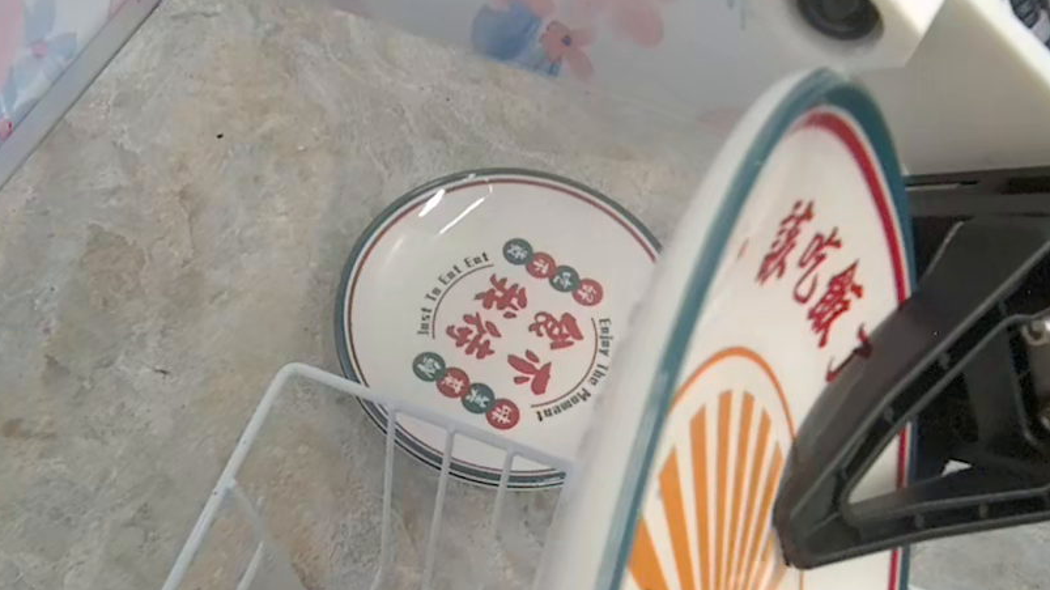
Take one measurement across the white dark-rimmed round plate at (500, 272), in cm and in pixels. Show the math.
Actual size ≈ 15.5 cm
Edges: (445, 409), (536, 172)
Size in pixels = sqrt((536 - 445)^2 + (409 - 172)^2) = 254 px
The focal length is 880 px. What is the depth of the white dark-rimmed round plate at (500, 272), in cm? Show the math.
Distance = focal length * actual size / size in pixels = 880 * 15.5 / 254 = 53.7 cm
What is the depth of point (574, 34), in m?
0.669
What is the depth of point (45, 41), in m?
0.614
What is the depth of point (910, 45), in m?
0.174
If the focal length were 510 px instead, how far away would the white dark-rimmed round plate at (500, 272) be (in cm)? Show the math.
Distance = focal length * actual size / size in pixels = 510 * 15.5 / 254 = 31.1 cm
